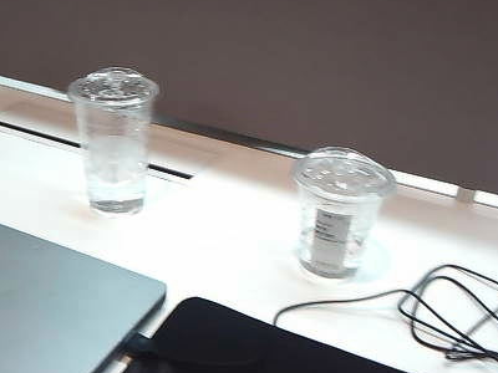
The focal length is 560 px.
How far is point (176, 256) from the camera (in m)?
0.578
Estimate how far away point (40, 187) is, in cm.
69.9
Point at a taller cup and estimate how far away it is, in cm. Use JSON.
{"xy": [113, 98], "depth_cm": 57.5}
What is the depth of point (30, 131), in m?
0.851
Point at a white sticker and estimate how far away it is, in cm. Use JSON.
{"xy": [331, 226], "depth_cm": 51.4}
